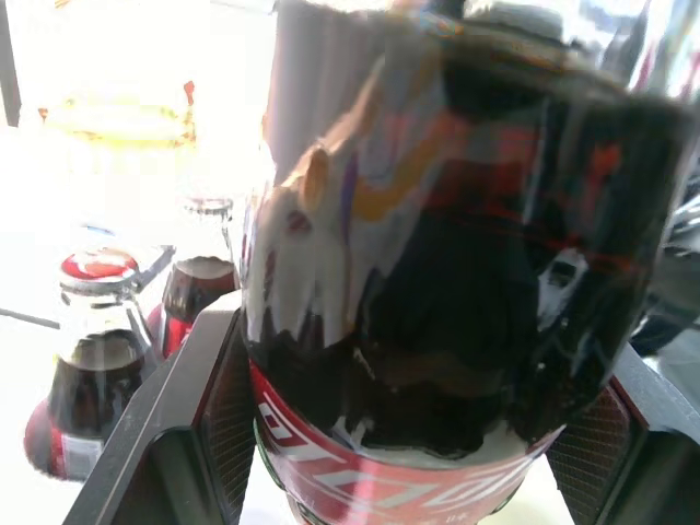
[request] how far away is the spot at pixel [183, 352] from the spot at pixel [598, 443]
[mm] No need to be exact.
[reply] ~65 mm
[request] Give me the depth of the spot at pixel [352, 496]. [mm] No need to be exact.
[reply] ~63 mm
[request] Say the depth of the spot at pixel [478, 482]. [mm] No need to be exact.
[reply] ~61 mm
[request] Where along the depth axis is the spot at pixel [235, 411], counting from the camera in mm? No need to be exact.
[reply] ~68 mm
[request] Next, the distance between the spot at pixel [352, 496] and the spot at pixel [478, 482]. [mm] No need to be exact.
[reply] ~18 mm
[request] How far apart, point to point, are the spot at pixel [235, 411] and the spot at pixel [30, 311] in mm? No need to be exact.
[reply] ~410 mm
